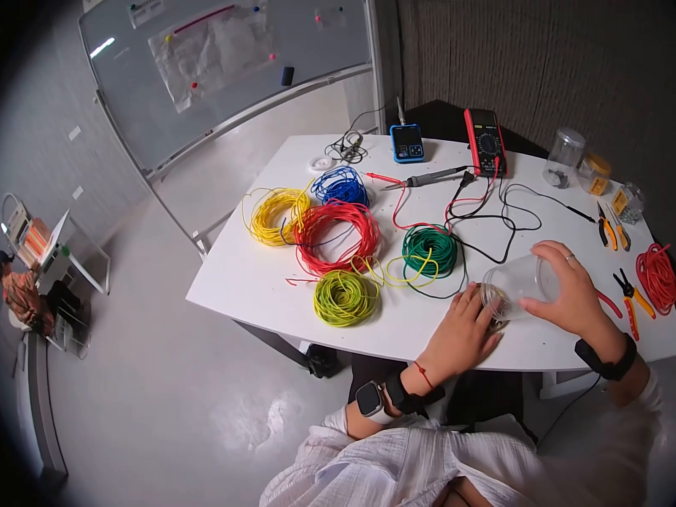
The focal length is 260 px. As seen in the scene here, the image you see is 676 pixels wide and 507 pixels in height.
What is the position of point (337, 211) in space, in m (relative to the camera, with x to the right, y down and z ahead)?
(-0.002, -0.080, 0.488)

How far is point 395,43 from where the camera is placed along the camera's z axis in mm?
1152

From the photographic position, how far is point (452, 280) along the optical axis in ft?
1.29

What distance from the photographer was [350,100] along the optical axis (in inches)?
70.33

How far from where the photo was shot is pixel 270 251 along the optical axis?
0.51 metres

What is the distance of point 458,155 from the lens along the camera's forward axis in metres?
0.58

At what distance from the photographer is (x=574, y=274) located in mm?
193

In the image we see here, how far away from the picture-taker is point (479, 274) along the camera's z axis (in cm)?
38.8

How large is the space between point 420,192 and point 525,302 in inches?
13.85

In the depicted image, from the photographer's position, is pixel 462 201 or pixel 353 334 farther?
pixel 462 201

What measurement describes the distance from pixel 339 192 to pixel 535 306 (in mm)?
403

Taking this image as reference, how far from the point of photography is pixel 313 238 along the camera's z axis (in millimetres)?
496

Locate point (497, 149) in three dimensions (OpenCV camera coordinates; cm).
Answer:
(36.9, -24.7, 49.0)

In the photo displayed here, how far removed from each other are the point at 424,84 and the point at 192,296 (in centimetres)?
176.5

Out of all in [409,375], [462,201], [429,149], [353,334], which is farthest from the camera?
[429,149]

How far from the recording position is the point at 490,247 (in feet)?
1.36

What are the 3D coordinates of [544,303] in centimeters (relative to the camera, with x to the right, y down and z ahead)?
(23.0, 5.8, 21.8)

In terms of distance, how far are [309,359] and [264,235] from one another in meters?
0.57

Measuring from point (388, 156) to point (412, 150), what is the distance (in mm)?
70

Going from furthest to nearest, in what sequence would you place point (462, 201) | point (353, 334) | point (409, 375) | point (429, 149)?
1. point (429, 149)
2. point (462, 201)
3. point (353, 334)
4. point (409, 375)

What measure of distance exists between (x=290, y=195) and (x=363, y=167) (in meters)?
0.19
